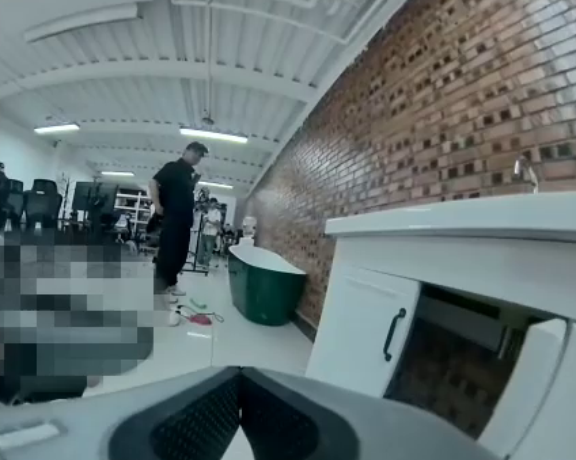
| green tub (x, y) | (268, 284) |
| depth reading for the surface at (315, 358) | 0.7 metres |
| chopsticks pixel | can't see any chopsticks |
